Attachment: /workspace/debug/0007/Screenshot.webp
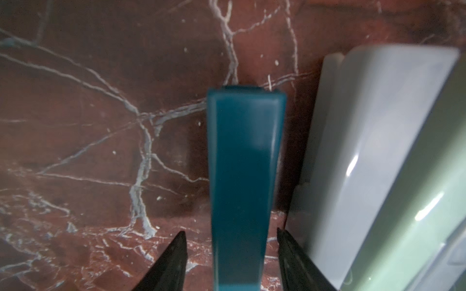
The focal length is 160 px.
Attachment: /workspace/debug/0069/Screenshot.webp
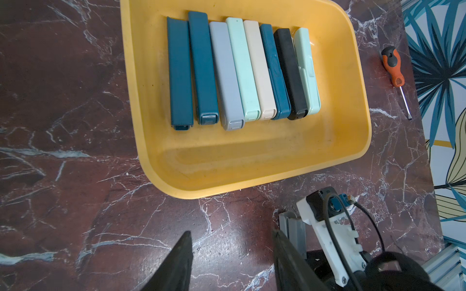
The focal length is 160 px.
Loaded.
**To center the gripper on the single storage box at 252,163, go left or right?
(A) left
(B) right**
B

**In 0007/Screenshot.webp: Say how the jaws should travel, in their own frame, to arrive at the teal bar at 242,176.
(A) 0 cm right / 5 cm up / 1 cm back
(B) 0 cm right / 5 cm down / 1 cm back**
A

